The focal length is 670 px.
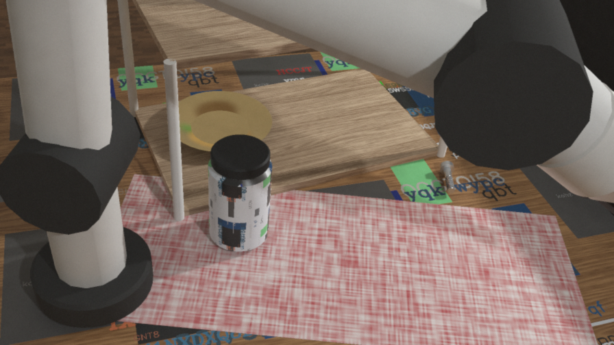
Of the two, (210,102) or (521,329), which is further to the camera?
(210,102)

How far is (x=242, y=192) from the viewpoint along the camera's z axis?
702 mm

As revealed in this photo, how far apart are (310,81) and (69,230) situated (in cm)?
53.5

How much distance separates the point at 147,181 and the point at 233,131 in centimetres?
14.2

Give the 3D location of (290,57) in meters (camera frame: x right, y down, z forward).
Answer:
(-0.028, -0.191, 1.112)

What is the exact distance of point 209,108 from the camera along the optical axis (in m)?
0.952

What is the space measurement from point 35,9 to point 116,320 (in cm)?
33.6

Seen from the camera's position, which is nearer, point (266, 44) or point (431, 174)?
point (266, 44)

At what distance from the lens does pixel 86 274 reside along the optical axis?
65.5 cm

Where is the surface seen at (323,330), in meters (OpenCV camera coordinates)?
(0.017, 0.165, 0.693)

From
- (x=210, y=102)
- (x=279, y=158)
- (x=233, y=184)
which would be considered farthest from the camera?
(x=210, y=102)

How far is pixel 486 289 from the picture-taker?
29.73 inches

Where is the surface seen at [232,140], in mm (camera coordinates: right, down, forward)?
(-81, -35, 724)

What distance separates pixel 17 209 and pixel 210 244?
0.242m

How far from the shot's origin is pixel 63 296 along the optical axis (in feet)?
2.157

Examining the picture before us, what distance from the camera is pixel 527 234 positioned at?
32.66 inches

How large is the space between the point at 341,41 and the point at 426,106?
24.90 inches

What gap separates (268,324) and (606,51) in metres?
0.667

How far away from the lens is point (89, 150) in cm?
56.4

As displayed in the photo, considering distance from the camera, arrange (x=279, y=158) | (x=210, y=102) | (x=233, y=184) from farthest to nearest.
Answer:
(x=210, y=102) → (x=279, y=158) → (x=233, y=184)

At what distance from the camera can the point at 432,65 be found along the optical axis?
41.3cm

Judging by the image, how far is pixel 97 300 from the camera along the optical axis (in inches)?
25.84
